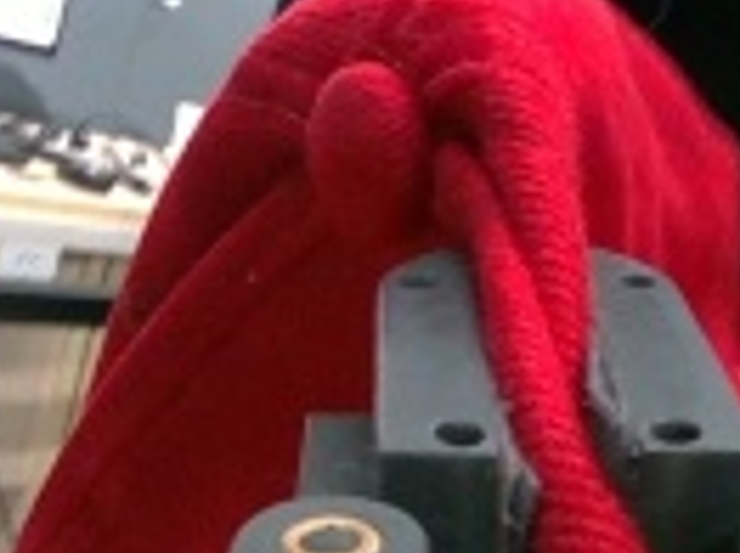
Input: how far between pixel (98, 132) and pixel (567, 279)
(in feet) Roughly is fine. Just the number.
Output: 7
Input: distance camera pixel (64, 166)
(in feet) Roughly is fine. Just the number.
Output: 6
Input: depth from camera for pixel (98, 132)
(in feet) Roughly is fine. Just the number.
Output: 7
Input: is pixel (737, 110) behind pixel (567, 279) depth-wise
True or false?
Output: True.
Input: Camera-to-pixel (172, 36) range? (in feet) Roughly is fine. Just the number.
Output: 16
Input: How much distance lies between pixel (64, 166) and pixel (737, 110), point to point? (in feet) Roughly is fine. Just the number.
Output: 3
